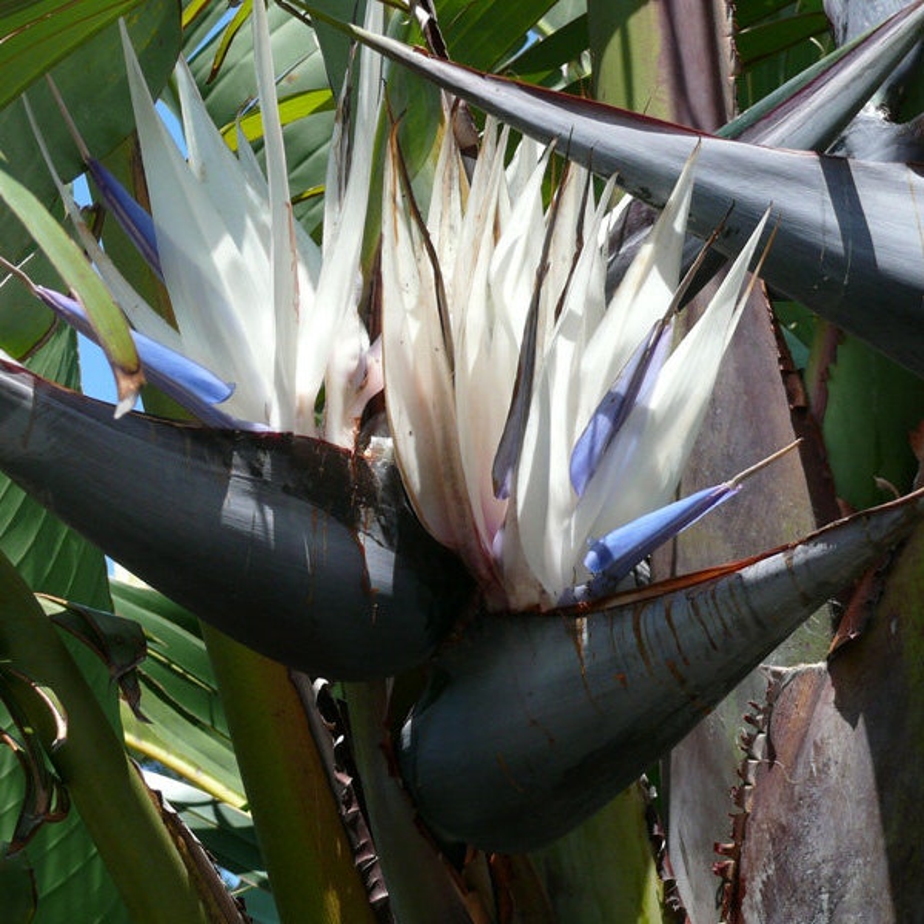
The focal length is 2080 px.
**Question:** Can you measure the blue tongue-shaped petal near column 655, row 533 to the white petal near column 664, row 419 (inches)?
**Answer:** Approx. 2.3 in

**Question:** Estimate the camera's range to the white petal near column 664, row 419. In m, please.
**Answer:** Approx. 1.020 m

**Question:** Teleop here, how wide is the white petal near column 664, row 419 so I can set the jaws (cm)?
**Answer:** Approx. 3.2 cm

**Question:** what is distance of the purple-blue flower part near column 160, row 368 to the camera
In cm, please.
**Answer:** Approx. 99.5 cm

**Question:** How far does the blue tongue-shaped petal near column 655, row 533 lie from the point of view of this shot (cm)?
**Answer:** Approx. 99.9 cm

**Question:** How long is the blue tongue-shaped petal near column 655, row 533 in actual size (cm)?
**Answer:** Approx. 13.3 cm

